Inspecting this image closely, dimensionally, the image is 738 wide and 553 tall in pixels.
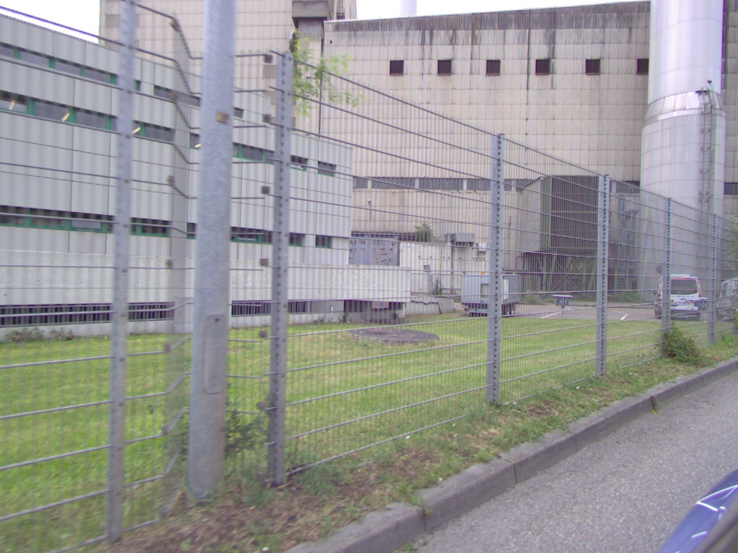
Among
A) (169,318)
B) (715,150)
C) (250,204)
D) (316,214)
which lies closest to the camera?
(169,318)

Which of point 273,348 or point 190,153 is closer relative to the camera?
point 190,153

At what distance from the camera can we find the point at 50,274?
1348 cm

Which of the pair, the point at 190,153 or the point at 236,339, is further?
the point at 236,339

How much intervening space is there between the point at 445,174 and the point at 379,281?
1238 inches

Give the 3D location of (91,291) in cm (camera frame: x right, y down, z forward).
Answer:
(-876, 46, 1425)

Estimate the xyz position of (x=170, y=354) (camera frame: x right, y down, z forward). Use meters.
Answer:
(-4.35, 1.65, 10.08)

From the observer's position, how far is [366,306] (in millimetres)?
22543

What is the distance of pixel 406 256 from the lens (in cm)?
4572

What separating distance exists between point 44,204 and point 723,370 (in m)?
20.5

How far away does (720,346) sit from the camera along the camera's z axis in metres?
9.19

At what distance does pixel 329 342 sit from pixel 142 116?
29.2ft

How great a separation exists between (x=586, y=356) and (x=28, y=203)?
1881 centimetres

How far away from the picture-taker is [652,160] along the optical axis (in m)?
43.8

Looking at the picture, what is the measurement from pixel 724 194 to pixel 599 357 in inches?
1687

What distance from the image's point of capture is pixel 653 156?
43.8 metres

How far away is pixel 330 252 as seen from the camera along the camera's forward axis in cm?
2716

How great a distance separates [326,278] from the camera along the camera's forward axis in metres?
20.9

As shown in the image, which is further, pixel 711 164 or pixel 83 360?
pixel 711 164

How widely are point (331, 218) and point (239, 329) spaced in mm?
11508

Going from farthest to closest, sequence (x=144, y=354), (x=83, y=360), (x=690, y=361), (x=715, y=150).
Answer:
(x=715, y=150)
(x=144, y=354)
(x=83, y=360)
(x=690, y=361)

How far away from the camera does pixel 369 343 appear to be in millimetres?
10332

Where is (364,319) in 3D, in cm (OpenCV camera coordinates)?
(-27, 191, 2224)
